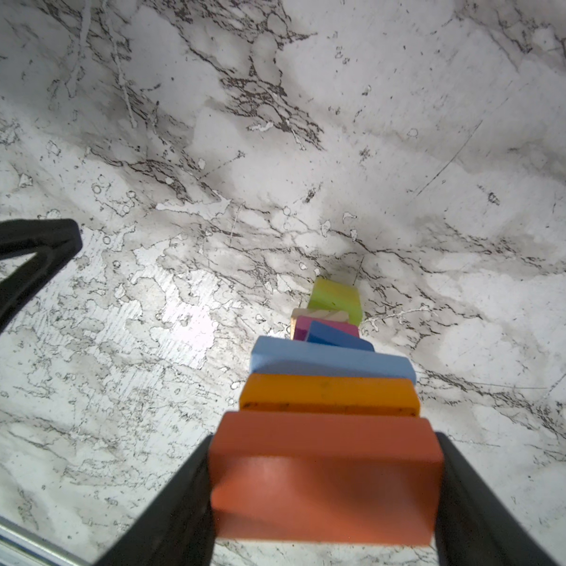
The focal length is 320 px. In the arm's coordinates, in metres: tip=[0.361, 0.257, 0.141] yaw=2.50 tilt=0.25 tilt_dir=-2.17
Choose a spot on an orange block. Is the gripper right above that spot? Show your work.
Orange block: at (322, 478)
Spot straight below the gripper: (323, 452)
Offset right in the picture: about 0.000 m
Offset up in the picture: about 0.004 m
Picture right, in the arm's axes = (cos(yaw), sin(yaw)) = (cos(2.50), sin(2.50)) = (-0.801, 0.598)
Picture up, in the arm's axes = (-sin(yaw), cos(yaw)) = (-0.598, -0.801)
Move = offset right * picture right + offset up * picture up = 0.000 * (-0.801, 0.598) + 0.004 * (-0.598, -0.801) = (-0.002, -0.003) m
New position = tip + move = (0.361, 0.257) + (-0.002, -0.003) = (0.359, 0.254) m
Distance to move = sqrt((-0.002)^2 + (-0.003)^2) = 0.004 m
Lined up (within 0.02 m)? 0.004 < 0.02, so yes
